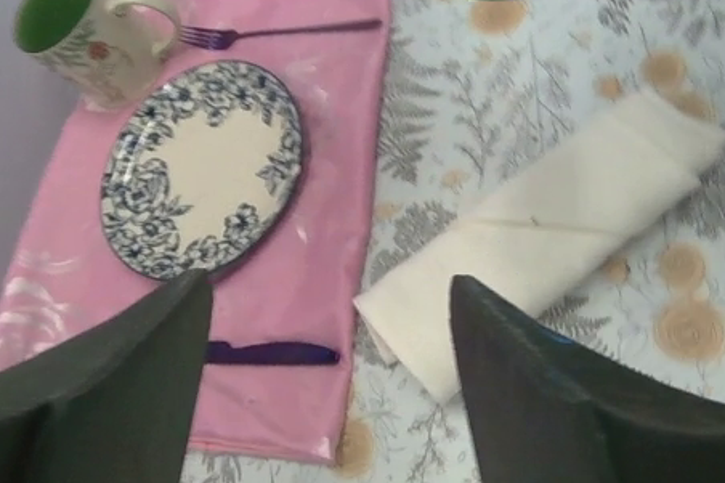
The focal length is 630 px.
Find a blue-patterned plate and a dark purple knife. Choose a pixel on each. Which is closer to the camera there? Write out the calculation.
Blue-patterned plate: pixel (201, 172), depth ≈ 58.2 cm
Dark purple knife: pixel (270, 352), depth ≈ 49.3 cm
Depths: 49.3 < 58.2
Answer: dark purple knife
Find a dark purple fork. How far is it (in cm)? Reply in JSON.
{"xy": [291, 28], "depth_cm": 60.6}
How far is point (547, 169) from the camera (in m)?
0.424
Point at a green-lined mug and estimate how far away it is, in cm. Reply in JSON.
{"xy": [90, 31], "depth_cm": 58.2}
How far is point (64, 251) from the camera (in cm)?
60.1
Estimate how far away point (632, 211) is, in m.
0.392
